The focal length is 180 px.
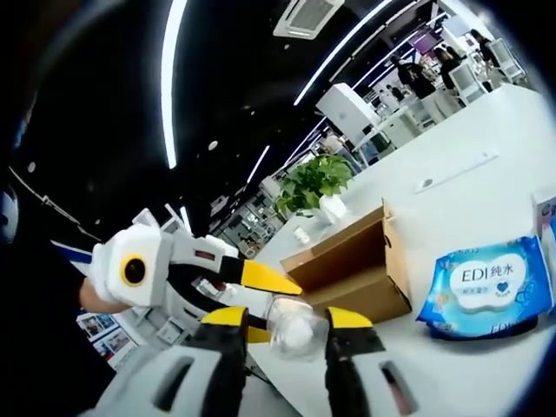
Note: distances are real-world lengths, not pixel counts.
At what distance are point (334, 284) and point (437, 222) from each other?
282mm

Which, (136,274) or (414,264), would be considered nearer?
(136,274)

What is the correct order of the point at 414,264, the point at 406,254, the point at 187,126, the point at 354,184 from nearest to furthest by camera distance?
the point at 414,264 < the point at 406,254 < the point at 354,184 < the point at 187,126

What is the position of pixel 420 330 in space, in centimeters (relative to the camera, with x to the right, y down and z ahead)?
(17.7, 14.0, 16.0)

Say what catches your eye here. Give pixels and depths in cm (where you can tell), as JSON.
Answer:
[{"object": "blue wet-wipe pack", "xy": [486, 287]}, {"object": "brown cardboard shoe box", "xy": [352, 265], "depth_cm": 38.7}, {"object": "white table", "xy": [460, 174]}]

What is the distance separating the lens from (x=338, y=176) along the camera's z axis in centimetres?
70.4

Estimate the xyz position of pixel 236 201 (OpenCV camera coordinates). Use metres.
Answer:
(-1.445, -0.637, 5.218)

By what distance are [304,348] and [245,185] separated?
5.33m

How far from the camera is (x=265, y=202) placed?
5.33m

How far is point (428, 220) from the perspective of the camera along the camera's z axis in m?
0.31

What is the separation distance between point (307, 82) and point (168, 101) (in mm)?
3381

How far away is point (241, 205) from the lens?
5312mm

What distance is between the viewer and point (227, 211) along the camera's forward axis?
5276mm

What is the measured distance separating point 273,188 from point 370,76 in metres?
5.19

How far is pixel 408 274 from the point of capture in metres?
0.26

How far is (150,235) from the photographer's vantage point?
0.410 feet

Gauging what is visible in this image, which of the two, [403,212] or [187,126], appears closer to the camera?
[403,212]

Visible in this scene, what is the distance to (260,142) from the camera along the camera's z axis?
15.006ft
